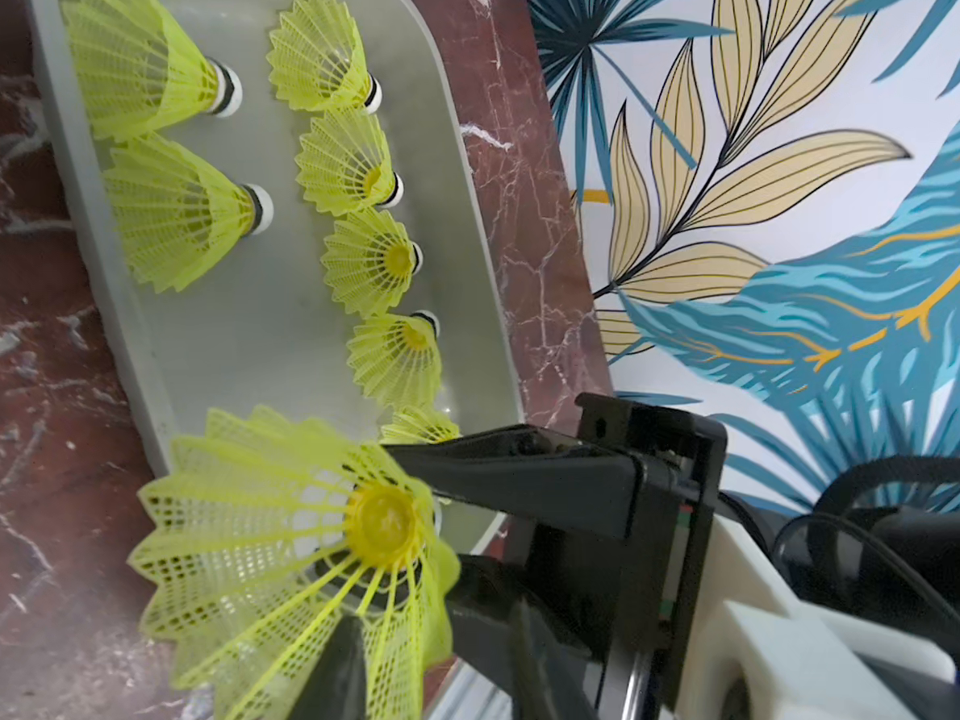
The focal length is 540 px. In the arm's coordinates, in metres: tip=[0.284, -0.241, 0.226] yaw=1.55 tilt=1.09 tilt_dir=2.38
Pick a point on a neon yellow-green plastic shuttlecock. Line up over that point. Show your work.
Neon yellow-green plastic shuttlecock: pixel (290, 538)
Where the gripper would land: (26, 543)
Offset right in the picture: about 0.004 m
Offset up in the picture: about 0.011 m
Picture right, in the arm's axes = (cos(yaw), sin(yaw)) = (cos(1.55), sin(1.55)) = (0.021, 1.000)
Picture up, in the arm's axes = (-sin(yaw), cos(yaw)) = (-1.000, 0.021)
Move = offset right * picture right + offset up * picture up = 0.004 * (0.021, 1.000) + 0.011 * (-1.000, 0.021) = (-0.011, 0.004) m
New position = tip + move = (0.284, -0.241) + (-0.011, 0.004) = (0.273, -0.237) m
Length of the move = sqrt((-0.011)^2 + 0.004^2) = 0.012 m
Lined up before moving (within 0.02 m)? 0.012 < 0.02, so yes
